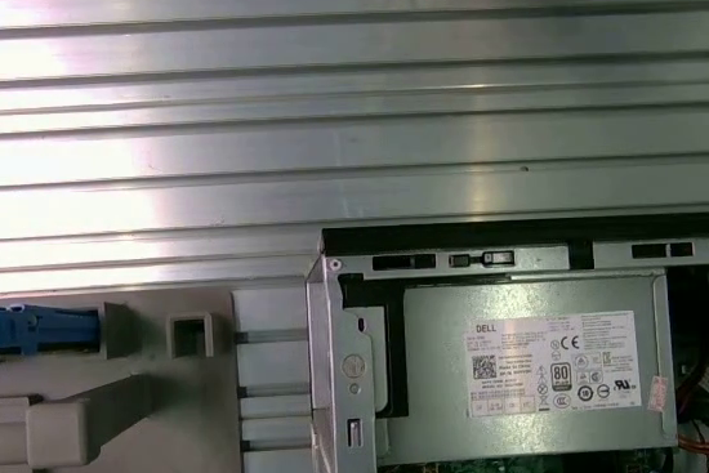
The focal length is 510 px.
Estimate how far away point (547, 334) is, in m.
0.222
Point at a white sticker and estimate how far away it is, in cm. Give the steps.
Pixel: (530, 365)
Opposite edges: (467, 369), (636, 358)
Span in the image = sqrt((636 - 467)^2 + (369 - 358)^2) = 169 px
Real span ≈ 7.6 cm
Distance = focal length * real span / span in the image = 510 * 7.6 / 169 = 22.9 cm
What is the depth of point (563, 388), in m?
0.222
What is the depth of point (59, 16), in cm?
38.0
